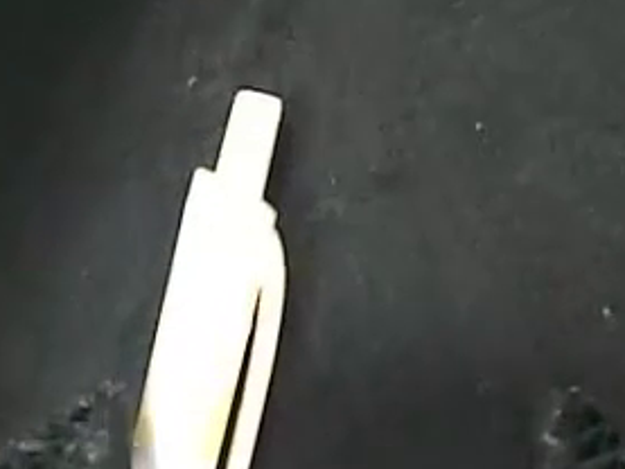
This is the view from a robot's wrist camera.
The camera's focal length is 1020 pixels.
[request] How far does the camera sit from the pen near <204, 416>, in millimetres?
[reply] approx. 135 millimetres
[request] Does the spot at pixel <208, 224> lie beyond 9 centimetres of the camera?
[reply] yep
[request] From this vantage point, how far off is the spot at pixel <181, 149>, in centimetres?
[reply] approx. 13.4 centimetres
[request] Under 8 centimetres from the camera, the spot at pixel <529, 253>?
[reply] nope
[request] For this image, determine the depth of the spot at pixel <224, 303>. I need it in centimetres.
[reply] approx. 13.3 centimetres
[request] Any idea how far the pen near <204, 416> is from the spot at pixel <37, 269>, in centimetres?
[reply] approx. 3.0 centimetres
